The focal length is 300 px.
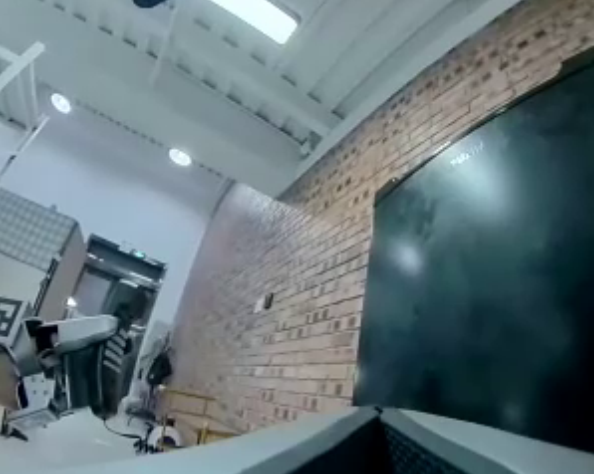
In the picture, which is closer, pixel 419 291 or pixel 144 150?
pixel 419 291

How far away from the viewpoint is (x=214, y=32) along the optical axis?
1.965 metres

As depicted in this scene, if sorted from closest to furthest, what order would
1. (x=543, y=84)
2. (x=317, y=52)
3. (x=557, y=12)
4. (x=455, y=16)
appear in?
(x=543, y=84) < (x=557, y=12) < (x=455, y=16) < (x=317, y=52)

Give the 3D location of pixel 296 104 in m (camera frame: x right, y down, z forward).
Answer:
(-0.037, -0.955, 2.143)

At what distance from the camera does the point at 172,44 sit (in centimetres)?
212.3

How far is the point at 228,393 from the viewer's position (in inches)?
73.54

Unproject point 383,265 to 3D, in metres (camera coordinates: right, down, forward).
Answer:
(0.117, 0.039, 0.399)

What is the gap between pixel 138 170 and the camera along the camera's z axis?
20.328 ft

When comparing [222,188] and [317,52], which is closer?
[317,52]

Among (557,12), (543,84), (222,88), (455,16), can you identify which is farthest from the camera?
(222,88)

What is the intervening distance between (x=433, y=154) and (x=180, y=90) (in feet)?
7.797

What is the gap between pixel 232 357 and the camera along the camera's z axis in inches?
80.80

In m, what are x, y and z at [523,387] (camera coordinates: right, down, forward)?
(0.159, 0.112, 0.161)

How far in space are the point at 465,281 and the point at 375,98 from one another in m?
1.772

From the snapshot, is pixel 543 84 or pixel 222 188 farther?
pixel 222 188

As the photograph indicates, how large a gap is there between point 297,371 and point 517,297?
1174 mm

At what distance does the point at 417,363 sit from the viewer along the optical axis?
10.63 inches

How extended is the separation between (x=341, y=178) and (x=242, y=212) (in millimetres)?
2394

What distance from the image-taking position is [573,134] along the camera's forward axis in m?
0.194

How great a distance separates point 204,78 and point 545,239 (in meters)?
2.630

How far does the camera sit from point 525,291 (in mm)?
191

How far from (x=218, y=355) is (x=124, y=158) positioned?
5389 millimetres

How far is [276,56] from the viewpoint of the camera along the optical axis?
6.619ft
